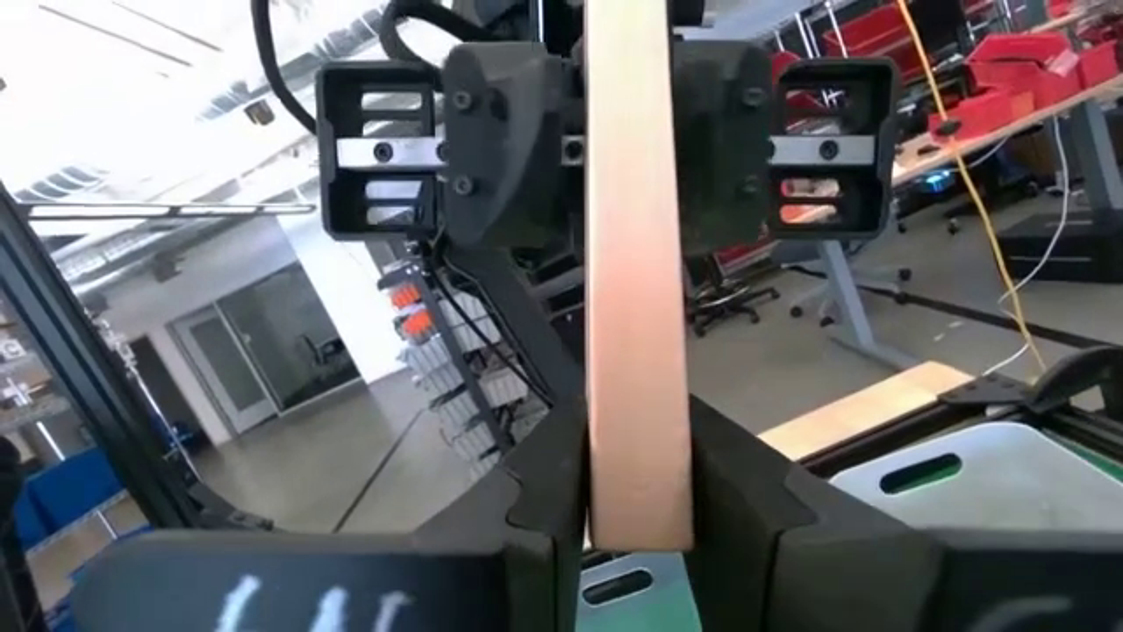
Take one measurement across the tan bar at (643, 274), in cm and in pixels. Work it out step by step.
Physical size ≈ 1.5 cm
Endpoints: (587, 276), (680, 274)
Size in the image = √((680 - 587)² + (276 - 274)²) = 93 px
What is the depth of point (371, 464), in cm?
392.2
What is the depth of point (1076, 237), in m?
2.202
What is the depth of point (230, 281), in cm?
449.3
